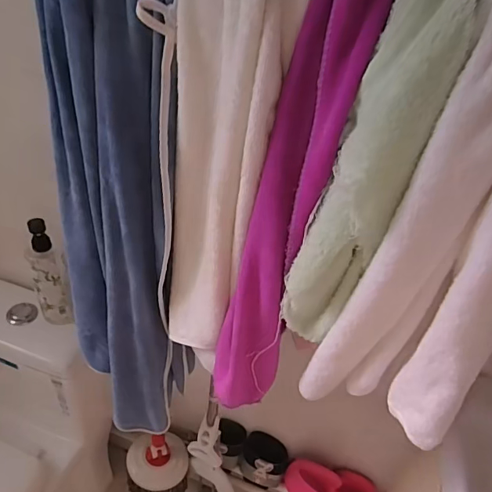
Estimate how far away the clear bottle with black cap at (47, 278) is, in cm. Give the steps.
Edges: (34, 218), (62, 325)
True size ~ 22.7 cm
Size in pixels = sqrt((62 - 34)**2 + (325 - 218)**2) = 111 px
Focal length ~ 440 px
Depth = focal length * true size / size in pixels = 440 * 22.7 / 111 = 90.0 cm
